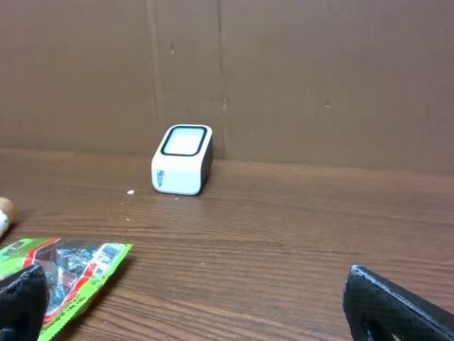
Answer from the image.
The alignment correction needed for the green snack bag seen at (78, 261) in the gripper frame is 5 inches left and 7 inches down.
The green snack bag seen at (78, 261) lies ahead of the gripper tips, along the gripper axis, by 8 inches.
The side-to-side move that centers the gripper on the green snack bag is 5 inches left.
